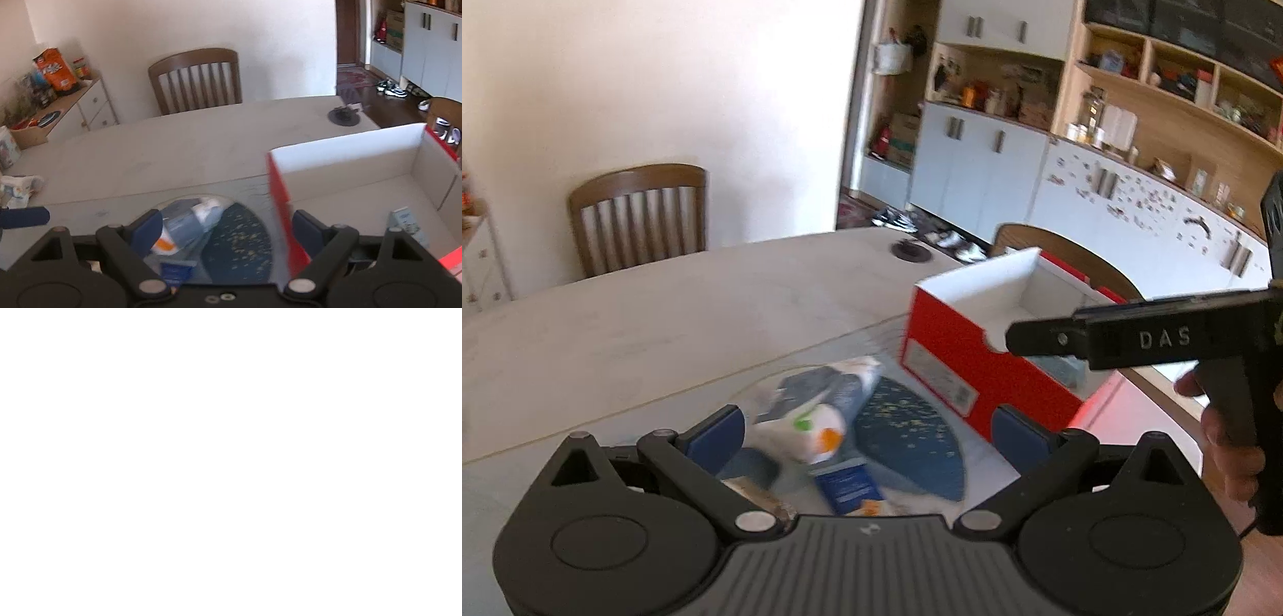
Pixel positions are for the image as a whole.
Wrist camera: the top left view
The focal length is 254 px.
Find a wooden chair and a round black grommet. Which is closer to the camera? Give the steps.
Wooden chair: at (197, 78), depth ~ 128.0 cm
Round black grommet: at (342, 117), depth ~ 57.1 cm
Comparison: 57.1 < 128.0
Answer: round black grommet
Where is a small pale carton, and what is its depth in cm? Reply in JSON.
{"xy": [406, 222], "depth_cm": 27.7}
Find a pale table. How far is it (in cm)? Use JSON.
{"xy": [173, 146], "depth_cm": 57.6}
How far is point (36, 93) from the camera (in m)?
0.95
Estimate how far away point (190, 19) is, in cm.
110.9
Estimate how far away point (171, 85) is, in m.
1.27
